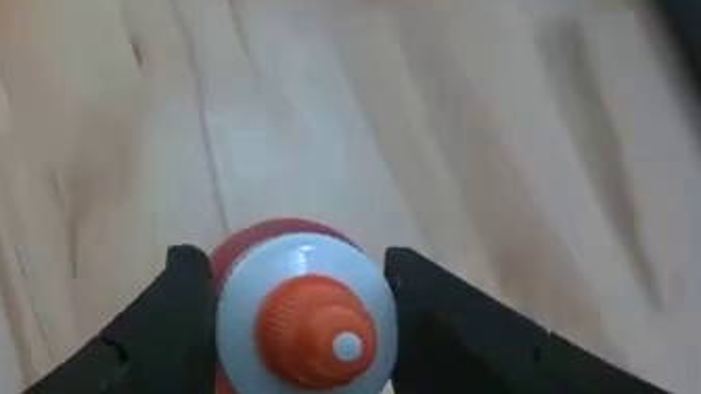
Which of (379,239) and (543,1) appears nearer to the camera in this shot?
(379,239)

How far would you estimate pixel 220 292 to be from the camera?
92 mm

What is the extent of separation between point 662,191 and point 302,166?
0.125 metres

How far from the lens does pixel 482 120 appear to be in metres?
0.242

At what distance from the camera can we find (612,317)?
0.242m

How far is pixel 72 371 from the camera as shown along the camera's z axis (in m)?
0.064

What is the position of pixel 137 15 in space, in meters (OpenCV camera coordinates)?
(-0.072, -0.061, 0.217)

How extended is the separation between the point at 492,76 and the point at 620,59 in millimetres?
49

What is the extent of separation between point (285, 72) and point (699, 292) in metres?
0.157

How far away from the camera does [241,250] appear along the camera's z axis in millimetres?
99

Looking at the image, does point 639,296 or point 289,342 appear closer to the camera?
point 289,342

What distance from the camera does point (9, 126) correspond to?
0.662 feet

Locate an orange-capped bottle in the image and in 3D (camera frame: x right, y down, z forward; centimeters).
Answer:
(294,346), at (-0.7, 1.9, 8.7)

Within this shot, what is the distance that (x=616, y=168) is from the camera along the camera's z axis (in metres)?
0.251

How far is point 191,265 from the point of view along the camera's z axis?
0.322 feet

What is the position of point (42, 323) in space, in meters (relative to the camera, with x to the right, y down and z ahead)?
(-0.093, 0.039, 0.196)

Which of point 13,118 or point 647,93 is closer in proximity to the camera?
point 13,118
